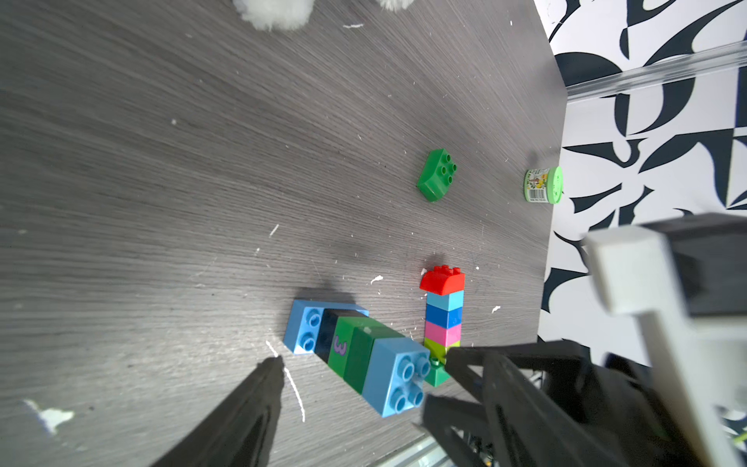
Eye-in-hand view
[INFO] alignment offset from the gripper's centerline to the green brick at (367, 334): 0.01 m to the left, then 0.04 m down
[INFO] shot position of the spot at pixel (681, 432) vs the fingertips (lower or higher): lower
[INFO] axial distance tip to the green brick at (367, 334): 0.05 m
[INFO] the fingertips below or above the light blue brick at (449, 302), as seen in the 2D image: below
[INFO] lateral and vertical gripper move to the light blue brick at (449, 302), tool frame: 0.08 m to the right, then 0.12 m down
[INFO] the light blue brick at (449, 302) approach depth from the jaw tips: 0.16 m
